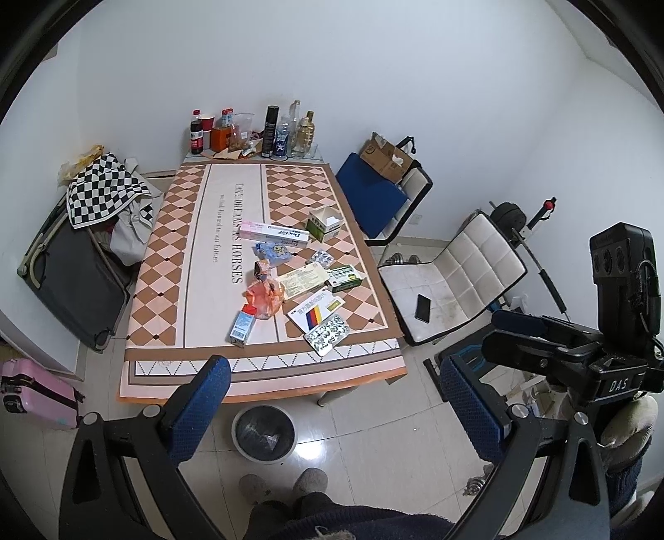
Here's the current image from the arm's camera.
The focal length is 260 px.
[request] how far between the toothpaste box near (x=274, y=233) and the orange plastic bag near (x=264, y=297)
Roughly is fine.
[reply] about 9 inches
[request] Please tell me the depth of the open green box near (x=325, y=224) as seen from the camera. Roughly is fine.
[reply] about 30 inches
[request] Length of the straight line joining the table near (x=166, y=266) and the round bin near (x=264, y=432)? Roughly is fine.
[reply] about 31 inches
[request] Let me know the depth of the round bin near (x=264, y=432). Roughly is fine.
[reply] about 36 inches
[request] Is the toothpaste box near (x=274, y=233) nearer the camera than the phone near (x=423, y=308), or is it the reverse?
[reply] the toothpaste box
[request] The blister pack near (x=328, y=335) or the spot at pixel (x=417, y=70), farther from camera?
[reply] the spot at pixel (x=417, y=70)
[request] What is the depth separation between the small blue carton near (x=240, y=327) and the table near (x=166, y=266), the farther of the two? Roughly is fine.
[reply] about 3 inches
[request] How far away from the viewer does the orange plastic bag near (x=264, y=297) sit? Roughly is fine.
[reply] about 23 inches
